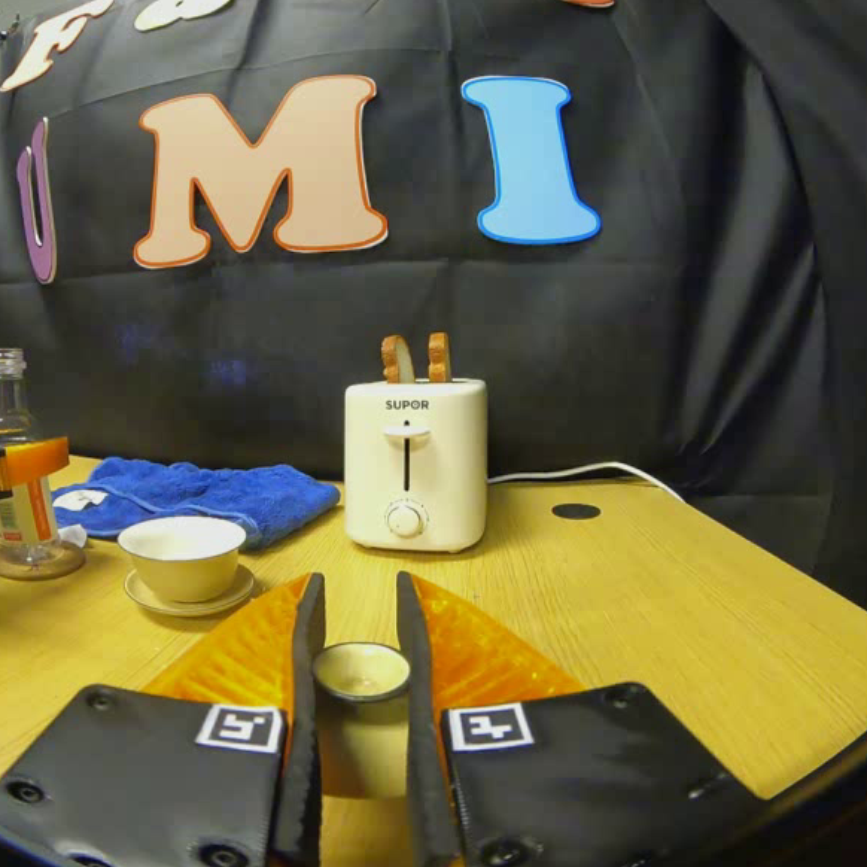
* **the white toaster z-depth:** 39.9cm.
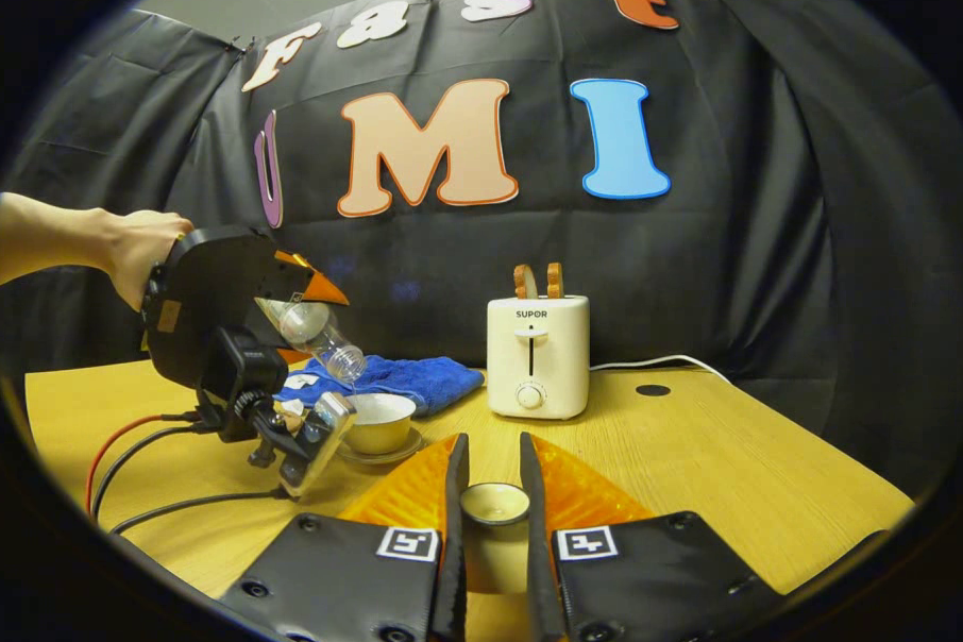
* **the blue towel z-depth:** 46.2cm.
